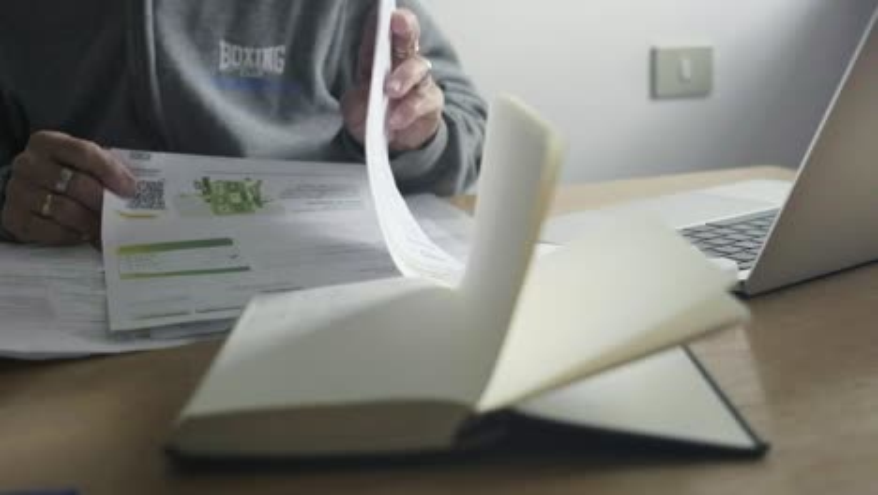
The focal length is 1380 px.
depth to the paper document near x=235, y=235 (inches):
38
